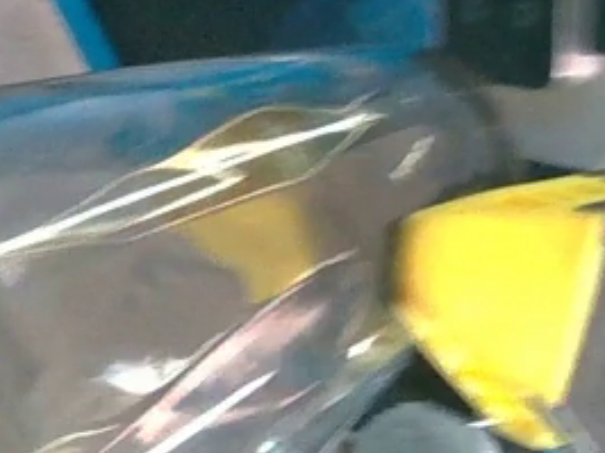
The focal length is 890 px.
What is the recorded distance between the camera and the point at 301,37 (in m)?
0.846

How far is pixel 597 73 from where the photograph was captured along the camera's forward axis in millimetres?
237

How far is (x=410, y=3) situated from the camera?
2.612 feet

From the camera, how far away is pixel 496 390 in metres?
0.151

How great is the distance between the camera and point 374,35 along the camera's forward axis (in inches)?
32.08
